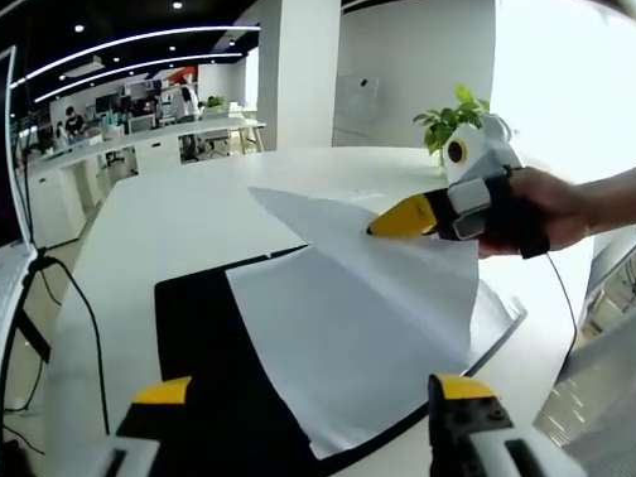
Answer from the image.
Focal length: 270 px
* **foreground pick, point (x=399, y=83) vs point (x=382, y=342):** point (x=382, y=342)
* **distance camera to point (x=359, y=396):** 21.6 centimetres
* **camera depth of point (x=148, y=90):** 352.2 centimetres
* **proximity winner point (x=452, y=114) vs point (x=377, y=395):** point (x=377, y=395)
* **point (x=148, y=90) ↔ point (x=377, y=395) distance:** 535.8 centimetres
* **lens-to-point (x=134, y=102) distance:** 342.3 centimetres
